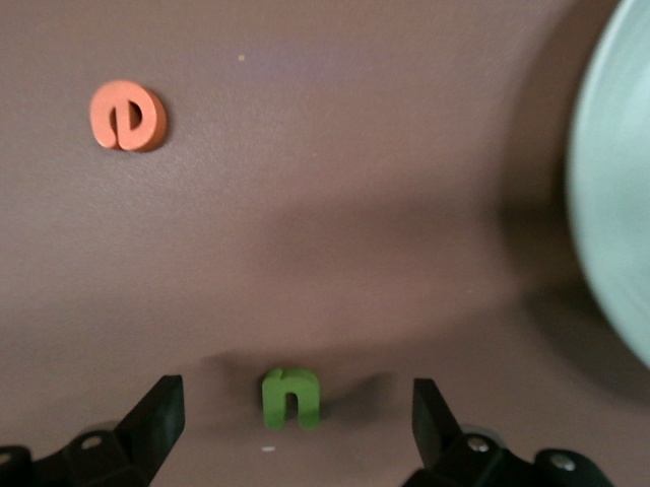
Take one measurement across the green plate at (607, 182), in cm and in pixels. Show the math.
True size ≈ 9.4 cm
Edge pixels: (608, 24), (608, 318)
Size in the image = 318 − 24 = 294 px
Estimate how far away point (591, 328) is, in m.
0.159
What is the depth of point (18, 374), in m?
0.171
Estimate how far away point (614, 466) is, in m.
0.168
